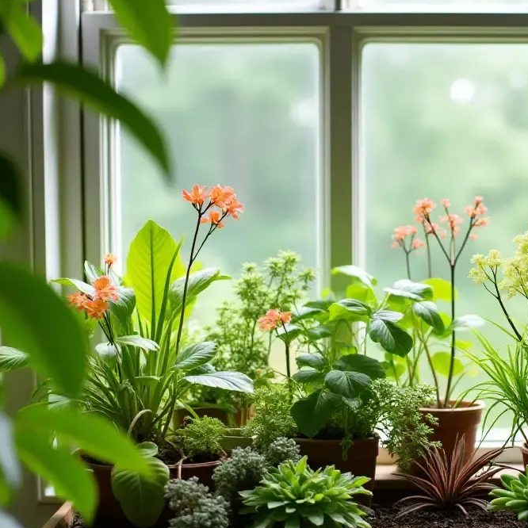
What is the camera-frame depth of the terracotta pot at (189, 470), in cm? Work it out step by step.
Edge pixels: (87, 463), (216, 464)
True span parallel to the image plane ≈ 21.4 cm
Span in pixels = √((216 - 87)² + (464 - 463)²) = 129 px
Focal length ≈ 780 px
Depth = focal length × true span / span in pixels = 780 × 21.4 / 129 = 129.4 cm
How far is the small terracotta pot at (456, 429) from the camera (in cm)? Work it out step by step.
Edge pixels: (420, 409), (483, 409)
True span parallel to the image plane ≈ 12.3 cm
Span in pixels = 483 - 420 = 63 px
Depth = focal length × true span / span in pixels = 780 × 12.3 / 63 = 152.3 cm
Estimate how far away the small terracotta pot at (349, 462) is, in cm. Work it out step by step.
Edge pixels: (299, 450), (379, 449)
True span parallel to the image plane ≈ 14.2 cm
Span in pixels = √((379 - 299)² + (450 - 449)²) = 80 px
Depth = focal length × true span / span in pixels = 780 × 14.2 / 80 = 138.4 cm
